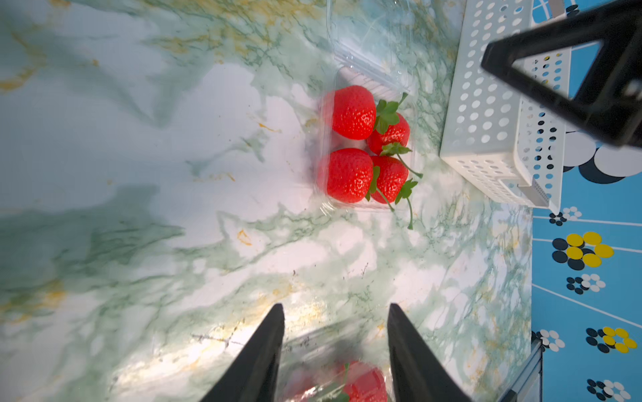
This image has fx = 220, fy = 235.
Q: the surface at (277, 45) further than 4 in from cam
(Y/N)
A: Y.
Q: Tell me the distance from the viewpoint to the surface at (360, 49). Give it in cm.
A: About 20.9 cm.
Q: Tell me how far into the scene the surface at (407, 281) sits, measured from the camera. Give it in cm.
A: About 25.6 cm.
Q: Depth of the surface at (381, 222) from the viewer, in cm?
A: About 22.9 cm.
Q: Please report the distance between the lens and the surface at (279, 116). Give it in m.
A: About 0.164 m.
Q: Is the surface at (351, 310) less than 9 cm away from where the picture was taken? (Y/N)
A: N.
